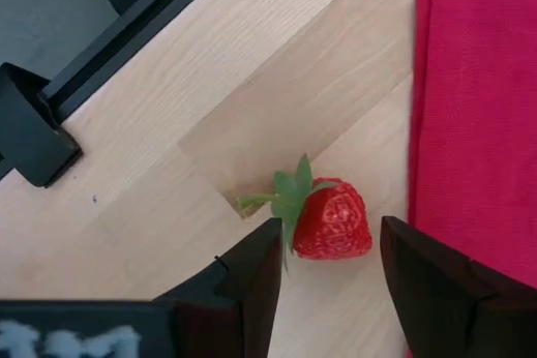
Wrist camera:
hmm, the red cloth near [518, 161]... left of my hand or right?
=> right
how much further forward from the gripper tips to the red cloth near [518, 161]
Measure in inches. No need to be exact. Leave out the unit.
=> 1
